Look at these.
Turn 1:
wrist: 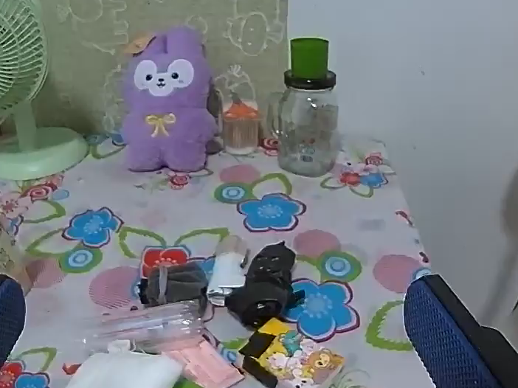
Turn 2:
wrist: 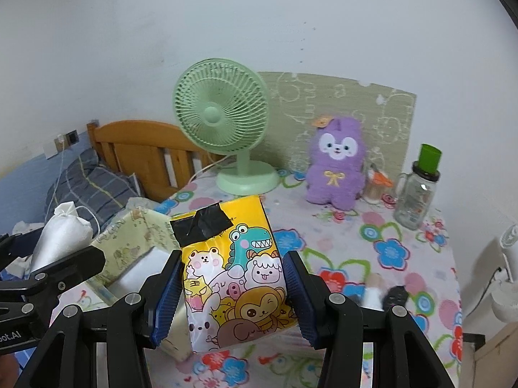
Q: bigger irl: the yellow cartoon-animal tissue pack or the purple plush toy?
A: The purple plush toy.
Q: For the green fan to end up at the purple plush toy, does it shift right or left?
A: Right.
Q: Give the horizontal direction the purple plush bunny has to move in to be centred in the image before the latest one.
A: Right.
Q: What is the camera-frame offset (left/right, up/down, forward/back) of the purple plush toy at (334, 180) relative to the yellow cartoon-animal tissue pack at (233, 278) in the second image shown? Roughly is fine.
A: Right by 22 centimeters, up by 8 centimeters, forward by 35 centimeters.
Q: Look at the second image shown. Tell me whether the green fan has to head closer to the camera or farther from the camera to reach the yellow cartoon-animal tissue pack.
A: Closer.
